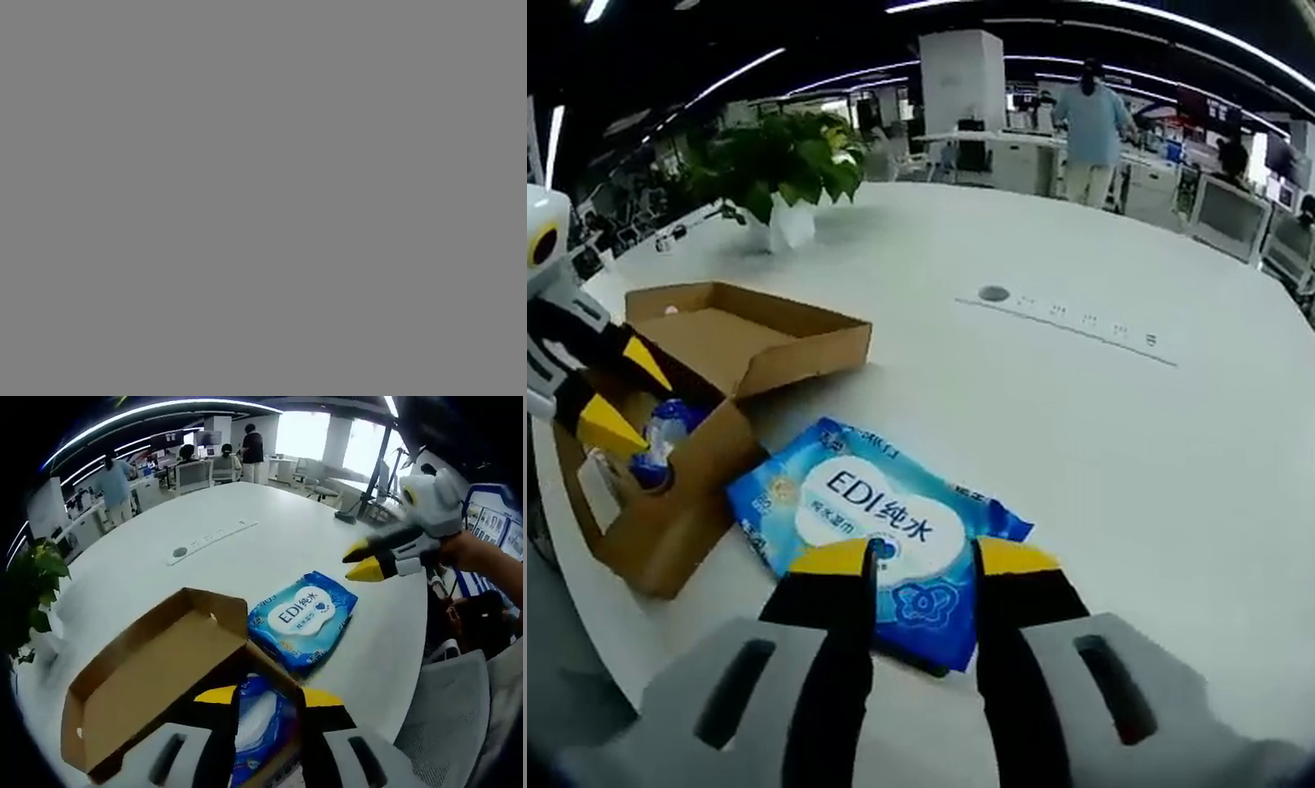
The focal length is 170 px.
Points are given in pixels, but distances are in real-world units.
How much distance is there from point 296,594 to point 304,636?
79mm

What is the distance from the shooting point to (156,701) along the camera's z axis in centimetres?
11.7

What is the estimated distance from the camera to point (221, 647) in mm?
161

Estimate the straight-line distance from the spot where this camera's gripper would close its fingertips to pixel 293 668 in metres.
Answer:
0.071

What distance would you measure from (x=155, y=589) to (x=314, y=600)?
30.9 centimetres

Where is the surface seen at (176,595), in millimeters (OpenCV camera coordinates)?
(-145, -21, 239)

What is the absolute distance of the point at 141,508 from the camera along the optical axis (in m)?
1.770

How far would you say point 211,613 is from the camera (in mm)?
208

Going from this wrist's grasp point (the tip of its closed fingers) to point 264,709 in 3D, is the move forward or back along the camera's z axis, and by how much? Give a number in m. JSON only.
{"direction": "forward", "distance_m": 0.023}

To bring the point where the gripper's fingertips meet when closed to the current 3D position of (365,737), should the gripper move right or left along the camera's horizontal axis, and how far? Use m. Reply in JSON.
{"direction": "right", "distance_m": 0.042}

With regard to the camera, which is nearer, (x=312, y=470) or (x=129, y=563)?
(x=129, y=563)

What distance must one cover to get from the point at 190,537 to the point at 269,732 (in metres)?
0.483

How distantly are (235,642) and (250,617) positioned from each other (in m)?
0.078

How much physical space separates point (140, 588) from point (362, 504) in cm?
106.4

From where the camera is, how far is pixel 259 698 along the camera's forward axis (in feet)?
0.509

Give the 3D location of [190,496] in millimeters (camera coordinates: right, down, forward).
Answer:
(-402, -574, 671)

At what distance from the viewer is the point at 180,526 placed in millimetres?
463

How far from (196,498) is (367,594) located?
803mm

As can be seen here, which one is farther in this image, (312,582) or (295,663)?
(312,582)

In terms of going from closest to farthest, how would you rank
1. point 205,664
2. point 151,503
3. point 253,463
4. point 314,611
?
point 205,664 → point 314,611 → point 151,503 → point 253,463

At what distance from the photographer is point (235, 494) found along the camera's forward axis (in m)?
0.681

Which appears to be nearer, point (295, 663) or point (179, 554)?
point (295, 663)

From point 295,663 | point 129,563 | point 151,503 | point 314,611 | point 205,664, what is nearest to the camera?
point 205,664

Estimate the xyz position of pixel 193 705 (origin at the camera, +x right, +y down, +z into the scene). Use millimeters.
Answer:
(-39, 49, 73)

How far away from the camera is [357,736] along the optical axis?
51 mm

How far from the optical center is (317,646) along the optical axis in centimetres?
21.2

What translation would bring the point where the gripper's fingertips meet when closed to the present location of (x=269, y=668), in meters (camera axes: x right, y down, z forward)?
(0.003, 0.004, 0.026)
